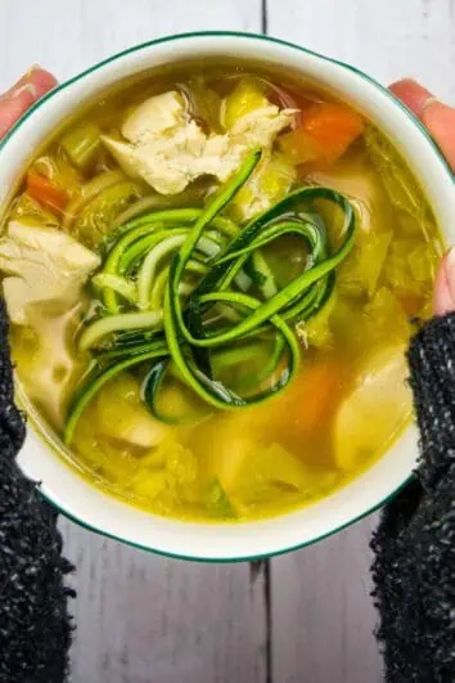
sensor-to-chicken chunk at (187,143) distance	542 mm.
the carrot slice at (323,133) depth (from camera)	546 mm.
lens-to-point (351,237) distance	549 mm.
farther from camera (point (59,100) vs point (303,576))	Point (303,576).
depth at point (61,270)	541 mm.
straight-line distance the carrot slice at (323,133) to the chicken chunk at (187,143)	44 mm.
